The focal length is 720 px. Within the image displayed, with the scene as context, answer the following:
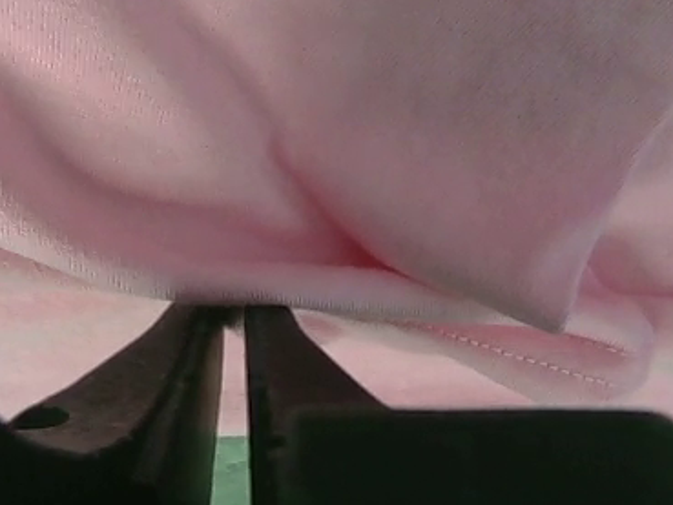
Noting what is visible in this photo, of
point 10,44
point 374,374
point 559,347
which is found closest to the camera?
point 10,44

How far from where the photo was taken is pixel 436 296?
13.6 cm

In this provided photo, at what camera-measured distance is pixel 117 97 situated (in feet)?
0.334

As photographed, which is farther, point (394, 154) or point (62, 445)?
point (394, 154)

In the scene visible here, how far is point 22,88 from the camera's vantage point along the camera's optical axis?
99 mm

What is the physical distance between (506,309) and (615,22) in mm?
54

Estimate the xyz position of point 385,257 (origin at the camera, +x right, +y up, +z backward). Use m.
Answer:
(0.009, -0.001, -0.131)

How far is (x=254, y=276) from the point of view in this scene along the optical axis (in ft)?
0.418

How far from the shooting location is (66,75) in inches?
3.86

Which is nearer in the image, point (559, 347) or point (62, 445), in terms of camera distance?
point (62, 445)

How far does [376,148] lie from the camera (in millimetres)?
117

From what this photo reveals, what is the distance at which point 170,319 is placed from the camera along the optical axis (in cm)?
11.2

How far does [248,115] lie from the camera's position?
11.1 centimetres

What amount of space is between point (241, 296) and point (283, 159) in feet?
0.084

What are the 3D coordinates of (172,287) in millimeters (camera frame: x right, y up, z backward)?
(-29, -6, -123)

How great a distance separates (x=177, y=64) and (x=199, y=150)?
0.051ft

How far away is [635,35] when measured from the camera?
10.3cm

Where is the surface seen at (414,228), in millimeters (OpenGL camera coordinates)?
(13, 4, -125)

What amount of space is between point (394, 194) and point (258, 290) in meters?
0.029

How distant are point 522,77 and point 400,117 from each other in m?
0.019

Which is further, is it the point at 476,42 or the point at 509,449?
the point at 476,42

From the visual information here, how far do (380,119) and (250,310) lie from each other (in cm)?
3.8

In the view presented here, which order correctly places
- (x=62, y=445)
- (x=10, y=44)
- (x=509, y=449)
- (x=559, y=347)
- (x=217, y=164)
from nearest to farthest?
(x=509, y=449), (x=62, y=445), (x=10, y=44), (x=217, y=164), (x=559, y=347)
